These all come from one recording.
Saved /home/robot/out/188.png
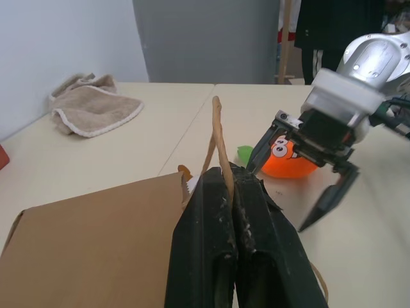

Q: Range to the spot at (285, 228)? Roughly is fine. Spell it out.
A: six centimetres
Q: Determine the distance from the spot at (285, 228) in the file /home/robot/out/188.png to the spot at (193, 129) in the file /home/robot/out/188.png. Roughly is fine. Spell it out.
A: forty-four centimetres
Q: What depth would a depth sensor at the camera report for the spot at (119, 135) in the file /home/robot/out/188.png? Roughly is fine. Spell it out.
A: fifty-one centimetres
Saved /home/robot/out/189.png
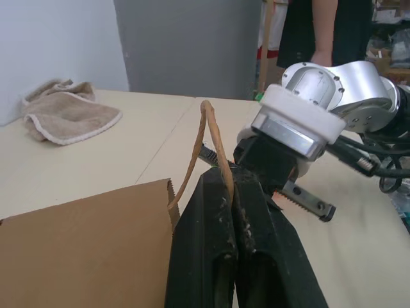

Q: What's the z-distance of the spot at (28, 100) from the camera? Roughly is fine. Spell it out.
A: fifty-nine centimetres
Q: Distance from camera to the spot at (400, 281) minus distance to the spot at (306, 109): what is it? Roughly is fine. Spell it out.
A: eleven centimetres
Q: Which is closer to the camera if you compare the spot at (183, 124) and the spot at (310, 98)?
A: the spot at (310, 98)
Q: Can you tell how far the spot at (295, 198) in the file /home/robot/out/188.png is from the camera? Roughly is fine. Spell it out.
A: thirty-three centimetres
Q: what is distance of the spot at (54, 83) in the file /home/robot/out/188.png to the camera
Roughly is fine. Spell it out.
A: sixty-three centimetres
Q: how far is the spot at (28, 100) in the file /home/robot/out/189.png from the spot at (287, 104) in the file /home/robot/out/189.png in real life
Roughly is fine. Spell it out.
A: sixty-five centimetres
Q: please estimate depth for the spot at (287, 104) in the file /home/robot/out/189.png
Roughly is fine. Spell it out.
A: sixteen centimetres
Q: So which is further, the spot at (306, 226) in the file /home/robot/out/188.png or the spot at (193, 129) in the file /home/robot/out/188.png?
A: the spot at (193, 129) in the file /home/robot/out/188.png
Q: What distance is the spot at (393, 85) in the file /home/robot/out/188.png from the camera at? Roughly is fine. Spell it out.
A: twenty-one centimetres
